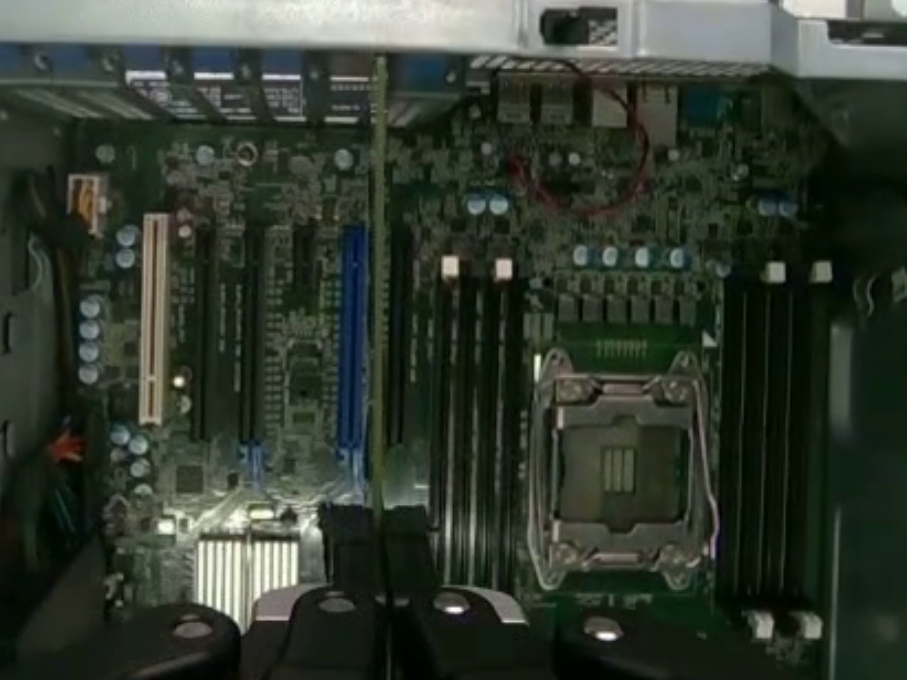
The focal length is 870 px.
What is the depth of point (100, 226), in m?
0.353
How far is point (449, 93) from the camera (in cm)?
26.2
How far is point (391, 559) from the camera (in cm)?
12.8
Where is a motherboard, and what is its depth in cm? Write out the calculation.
Location: (592, 283)
Edges: (78, 350), (819, 370)
Span in the image = sqrt((819 - 78)^2 + (370 - 350)^2) = 741 px
Actual span: about 31.4 cm
Depth = focal length * actual span / span in the image = 870 * 31.4 / 741 = 36.9 cm
